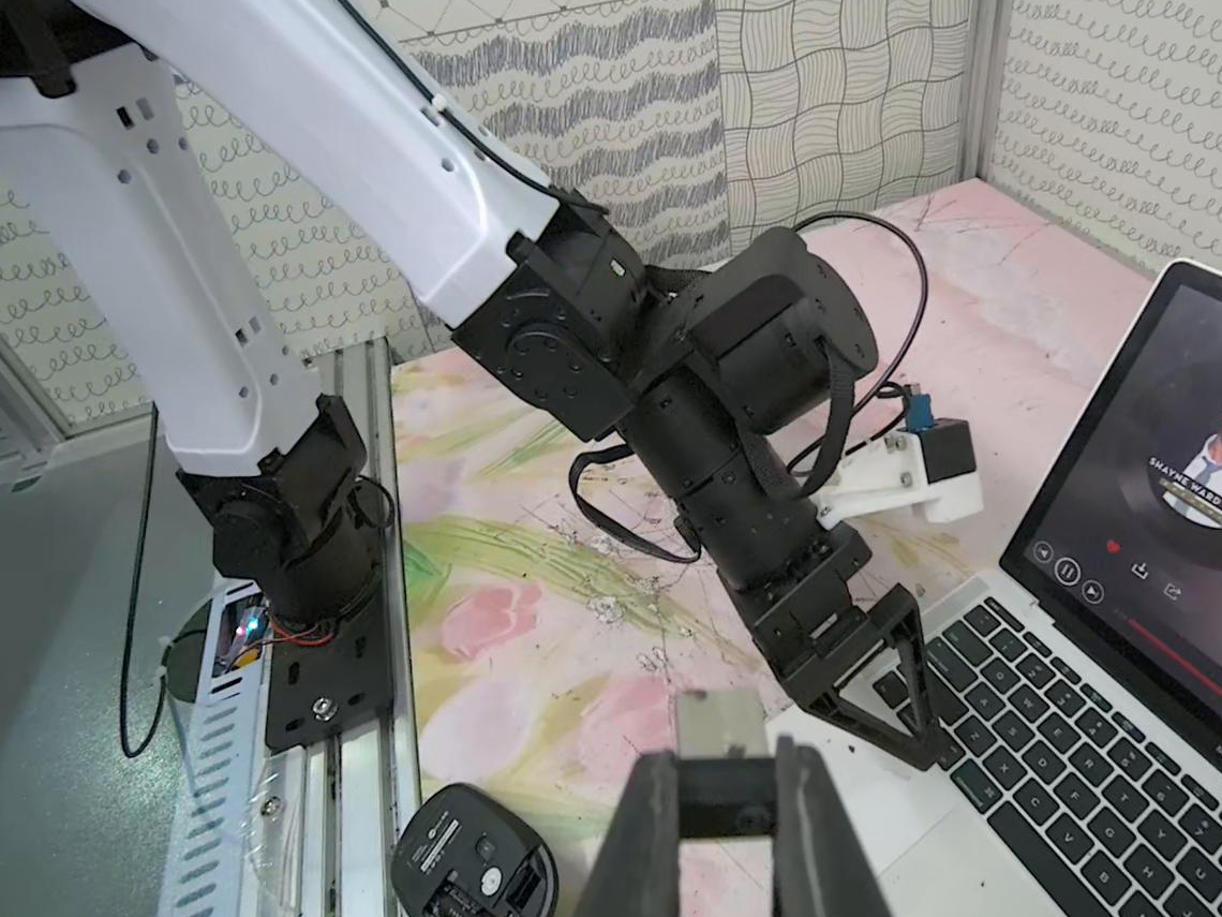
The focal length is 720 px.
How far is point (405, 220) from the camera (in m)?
0.29
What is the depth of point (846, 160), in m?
0.86
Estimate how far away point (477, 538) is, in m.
0.54
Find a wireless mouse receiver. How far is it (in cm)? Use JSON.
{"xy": [720, 725], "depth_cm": 9.7}
